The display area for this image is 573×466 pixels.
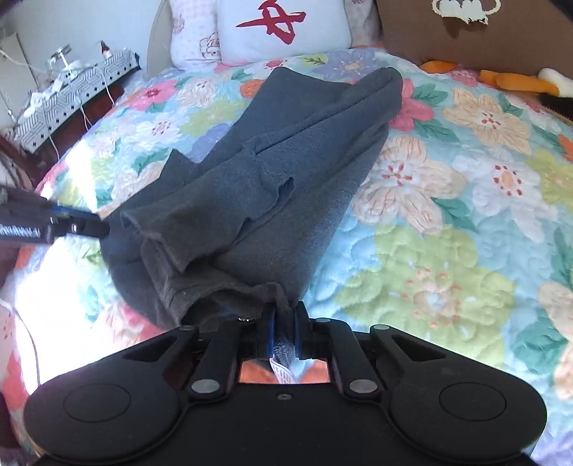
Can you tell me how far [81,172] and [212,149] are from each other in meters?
0.340

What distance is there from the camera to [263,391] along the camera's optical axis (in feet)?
0.187

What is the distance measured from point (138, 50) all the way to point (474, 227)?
1.493 meters

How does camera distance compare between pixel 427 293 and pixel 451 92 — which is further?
pixel 451 92

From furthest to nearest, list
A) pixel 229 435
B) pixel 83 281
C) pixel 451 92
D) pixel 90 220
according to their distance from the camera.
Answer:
pixel 451 92, pixel 83 281, pixel 90 220, pixel 229 435

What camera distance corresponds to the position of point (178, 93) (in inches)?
21.22

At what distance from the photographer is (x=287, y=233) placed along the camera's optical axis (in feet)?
0.666

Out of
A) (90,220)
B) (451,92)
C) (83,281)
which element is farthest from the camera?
(451,92)

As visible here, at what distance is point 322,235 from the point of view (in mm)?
215

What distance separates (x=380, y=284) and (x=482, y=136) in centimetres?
29.4

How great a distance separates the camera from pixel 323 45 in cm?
47.4

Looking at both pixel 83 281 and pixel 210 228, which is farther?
pixel 83 281

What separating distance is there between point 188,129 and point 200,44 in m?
0.422

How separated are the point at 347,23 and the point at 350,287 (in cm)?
60.4

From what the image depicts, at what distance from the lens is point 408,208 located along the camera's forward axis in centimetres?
23.5

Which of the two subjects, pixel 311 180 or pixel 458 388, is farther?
pixel 311 180

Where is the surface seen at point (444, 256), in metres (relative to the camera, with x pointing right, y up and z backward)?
(0.138, -0.006, -0.200)

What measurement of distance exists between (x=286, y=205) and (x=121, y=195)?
0.935 ft

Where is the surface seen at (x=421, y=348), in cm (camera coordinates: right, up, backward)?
(4.3, -3.1, -7.2)

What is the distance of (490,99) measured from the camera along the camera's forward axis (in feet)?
1.032

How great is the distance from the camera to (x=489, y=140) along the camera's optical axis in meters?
0.272

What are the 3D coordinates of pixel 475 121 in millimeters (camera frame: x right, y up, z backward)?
(298, 199, -301)

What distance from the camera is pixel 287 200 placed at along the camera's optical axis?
22.5 cm
